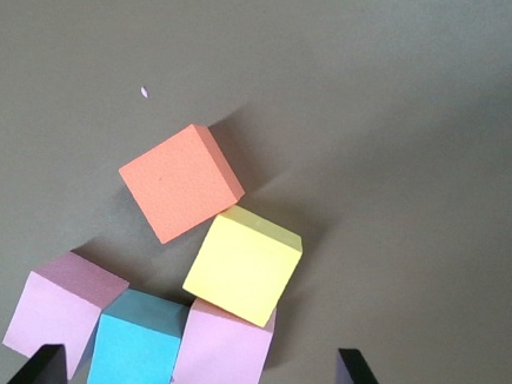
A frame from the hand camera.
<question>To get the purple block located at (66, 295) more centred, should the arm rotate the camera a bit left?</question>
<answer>yes</answer>
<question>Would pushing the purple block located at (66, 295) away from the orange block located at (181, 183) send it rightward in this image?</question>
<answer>no</answer>
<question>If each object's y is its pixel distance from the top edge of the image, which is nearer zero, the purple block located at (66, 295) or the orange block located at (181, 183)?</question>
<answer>the orange block</answer>
